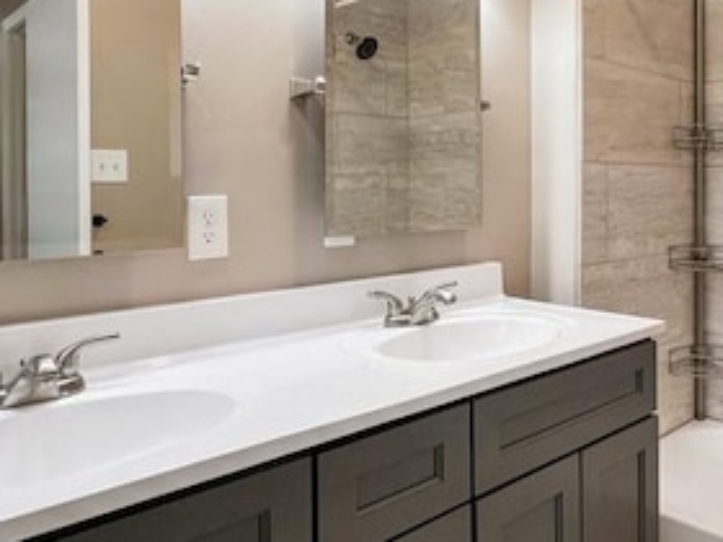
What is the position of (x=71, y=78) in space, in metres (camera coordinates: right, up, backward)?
(-0.48, 0.35, -1.28)

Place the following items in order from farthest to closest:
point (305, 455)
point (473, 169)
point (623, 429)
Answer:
point (473, 169) → point (623, 429) → point (305, 455)

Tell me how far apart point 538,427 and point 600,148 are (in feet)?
3.26

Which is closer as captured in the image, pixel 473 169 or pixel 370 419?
pixel 370 419

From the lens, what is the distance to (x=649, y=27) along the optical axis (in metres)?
1.96

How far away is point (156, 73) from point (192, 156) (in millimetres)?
168

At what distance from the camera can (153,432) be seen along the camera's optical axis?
1.19m

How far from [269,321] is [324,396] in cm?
44

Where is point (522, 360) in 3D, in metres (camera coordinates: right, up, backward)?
(0.30, -0.16, -1.18)

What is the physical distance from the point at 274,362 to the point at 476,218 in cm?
76

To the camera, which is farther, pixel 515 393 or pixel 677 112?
pixel 677 112

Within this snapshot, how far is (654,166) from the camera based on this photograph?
2.03 metres

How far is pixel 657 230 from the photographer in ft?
6.74

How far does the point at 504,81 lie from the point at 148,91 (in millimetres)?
996

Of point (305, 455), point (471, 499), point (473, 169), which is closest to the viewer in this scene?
point (305, 455)

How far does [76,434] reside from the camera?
1.17 m

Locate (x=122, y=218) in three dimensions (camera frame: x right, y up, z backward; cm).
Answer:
(-41, 11, -133)

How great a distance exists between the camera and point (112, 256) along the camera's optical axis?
1.34 m

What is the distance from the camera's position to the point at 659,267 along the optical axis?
6.79ft

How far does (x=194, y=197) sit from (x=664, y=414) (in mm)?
1698

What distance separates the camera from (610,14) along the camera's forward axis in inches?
72.9

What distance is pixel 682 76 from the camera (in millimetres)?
2102

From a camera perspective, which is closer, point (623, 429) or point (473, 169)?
point (623, 429)
